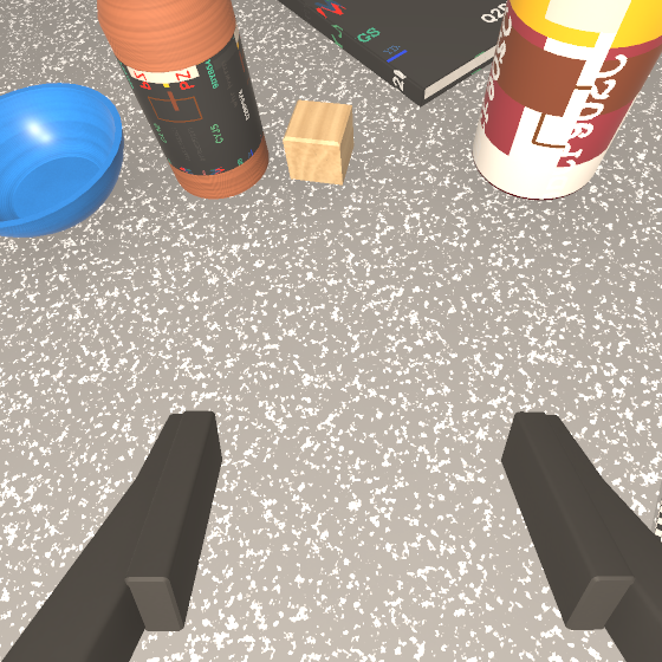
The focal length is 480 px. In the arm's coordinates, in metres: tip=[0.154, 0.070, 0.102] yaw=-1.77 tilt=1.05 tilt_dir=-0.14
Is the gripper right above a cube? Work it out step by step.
Cube: pixel (319, 142)
Spot straight below the gripper: (366, 472)
Gap right in the image ≈ -0.015 m
Gap up in the image ≈ 0.130 m
Image right, in the arm's axes = (cos(yaw), sin(yaw)) = (cos(-1.77), sin(-1.77)) = (-0.198, -0.980)
Image up, in the arm's axes = (-sin(yaw), cos(yaw)) = (0.980, -0.198)
Move = gap right × image right + gap up × image up = -0.015 × (-0.198, -0.980) + 0.130 × (0.980, -0.198) = (0.130, -0.011) m
Target = tip + move = (0.154, 0.070) + (0.130, -0.011) = (0.284, 0.059) m
Length of the move = √(0.130² + (-0.011)²) = 0.130 m
Lined up (within 0.02 m)? 0.130 ≥ 0.02, so no
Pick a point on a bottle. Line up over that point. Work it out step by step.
Bottle: pixel (192, 89)
Spot straight below the gripper: (366, 472)
Gap right in the image ≈ -0.058 m
Gap up in the image ≈ 0.125 m
Image right, in the arm's axes = (cos(yaw), sin(yaw)) = (cos(-1.77), sin(-1.77)) = (-0.198, -0.980)
Image up, in the arm's axes = (-sin(yaw), cos(yaw)) = (0.980, -0.198)
Move = gap right × image right + gap up × image up = -0.058 × (-0.198, -0.980) + 0.125 × (0.980, -0.198) = (0.134, 0.032) m
Target = tip + move = (0.154, 0.070) + (0.134, 0.032) = (0.288, 0.102) m
Length of the move = √(0.134² + 0.032²) = 0.138 m
Lined up before the move (within 0.02 m)? 0.138 ≥ 0.02, so no
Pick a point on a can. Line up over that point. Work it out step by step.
Can: pixel (562, 90)
Spot straight below the gripper: (366, 472)
Gap right in the image ≈ 0.068 m
Gap up in the image ≈ 0.113 m
Image right, in the arm's axes = (cos(yaw), sin(yaw)) = (cos(-1.77), sin(-1.77)) = (-0.198, -0.980)
Image up, in the arm's axes = (-sin(yaw), cos(yaw)) = (0.980, -0.198)
Move = gap right × image right + gap up × image up = 0.068 × (-0.198, -0.980) + 0.113 × (0.980, -0.198) = (0.097, -0.089) m
Target = tip + move = (0.154, 0.070) + (0.097, -0.089) = (0.251, -0.019) m
Length of the move = √(0.097² + (-0.089)²) = 0.132 m
Lined up before the move (within 0.02 m)? 0.132 ≥ 0.02, so no
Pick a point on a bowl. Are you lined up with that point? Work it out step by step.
Bowl: pixel (56, 157)
Spot straight below the gripper: (366, 472)
Gap right in the image ≈ -0.147 m
Gap up in the image ≈ 0.152 m
Image right, in the arm's axes = (cos(yaw), sin(yaw)) = (cos(-1.77), sin(-1.77)) = (-0.198, -0.980)
Image up, in the arm's axes = (-sin(yaw), cos(yaw)) = (0.980, -0.198)
Move = gap right × image right + gap up × image up = -0.147 × (-0.198, -0.980) + 0.152 × (0.980, -0.198) = (0.178, 0.114) m
Target = tip + move = (0.154, 0.070) + (0.178, 0.114) = (0.332, 0.184) m
Length of the move = √(0.178² + 0.114²) = 0.211 m
Lined up (within 0.02 m)? 0.211 ≥ 0.02, so no
